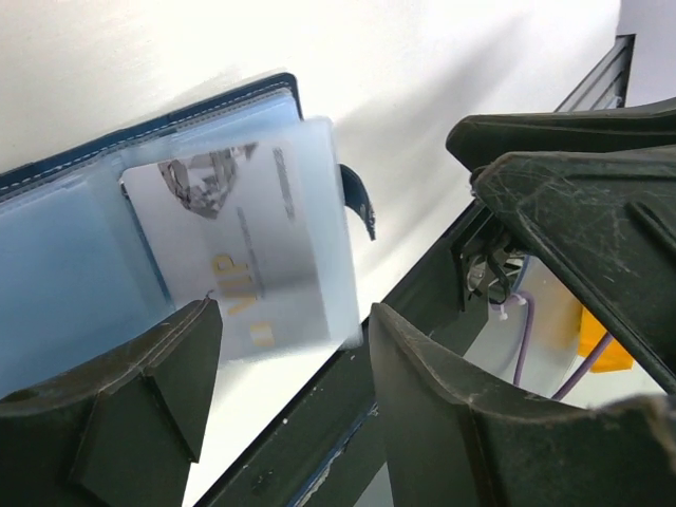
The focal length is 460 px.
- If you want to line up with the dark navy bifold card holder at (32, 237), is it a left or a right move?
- Going by the photo, left.
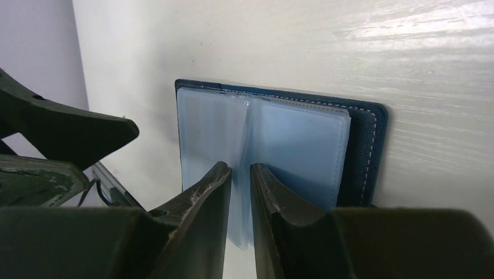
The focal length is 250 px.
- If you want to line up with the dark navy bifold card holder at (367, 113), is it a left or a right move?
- Going by the photo, right.
